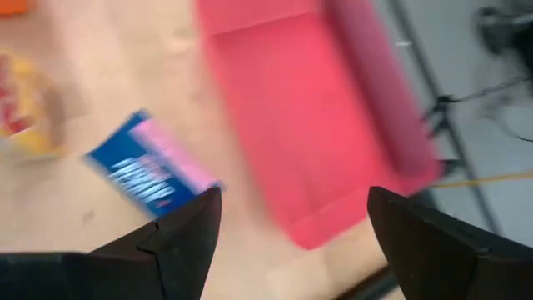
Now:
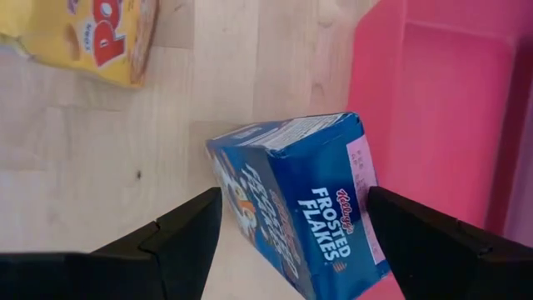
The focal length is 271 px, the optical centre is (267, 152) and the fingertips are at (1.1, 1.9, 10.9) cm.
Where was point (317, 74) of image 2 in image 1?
[190, 93]
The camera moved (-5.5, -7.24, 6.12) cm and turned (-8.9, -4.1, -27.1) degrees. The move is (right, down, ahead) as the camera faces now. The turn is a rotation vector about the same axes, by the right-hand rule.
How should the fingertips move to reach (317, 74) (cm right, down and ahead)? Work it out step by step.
Match in image 1: (190, 93)
Lens distortion: small
Without the rotation = (190, 93) rotated by (8.9, 4.1, 27.1) degrees = (253, 24)
Parallax in x = 253 − 317 = -64 px
Pixels from centre = 253 − 267 = -14 px
Depth = (focal length × move right − pixels from centre × move ahead) / parallax = (271 × (-5.5) − (-14) × 6.12) / (-64) = (-1490.5 − (-85.68)) / (-64) = -1404.82 / (-64) = 22.0 cm
Right of the camera = (x − centre x) × depth / focal length = (317 − 267) × 22.0 / 271 = 4.1 cm
Down from the camera = (y − centre y) × depth / focal length = (74 − 152) × 22.0 / 271 = -6.3 cm
From the fingertips = (right, down, depth) − fingertips = (4.1, -6.3, 22.0) − (1.1, 1.9, 10.9) = (3.0, -8.2, 11.1) cm
Between the fingers? no
